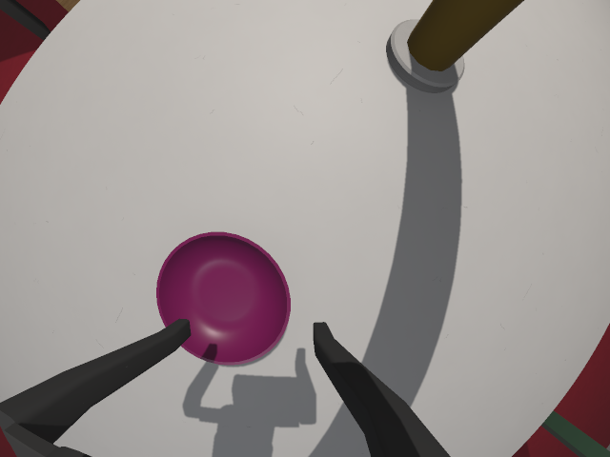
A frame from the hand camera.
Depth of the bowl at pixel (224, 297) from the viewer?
Along the camera's viewing axis, the bowl at pixel (224, 297) is 25.9 centimeters out.
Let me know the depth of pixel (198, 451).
From where the picture was taken, pixel (198, 451) is about 26.7 centimeters away.
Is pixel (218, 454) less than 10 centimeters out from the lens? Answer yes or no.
No.
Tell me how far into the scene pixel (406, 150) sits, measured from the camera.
Pixel (406, 150) is at a depth of 26.6 centimeters.
